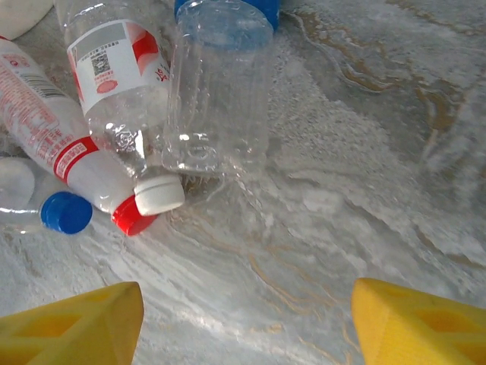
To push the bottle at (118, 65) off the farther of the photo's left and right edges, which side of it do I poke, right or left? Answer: Left.
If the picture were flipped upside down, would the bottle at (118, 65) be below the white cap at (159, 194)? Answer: Yes.
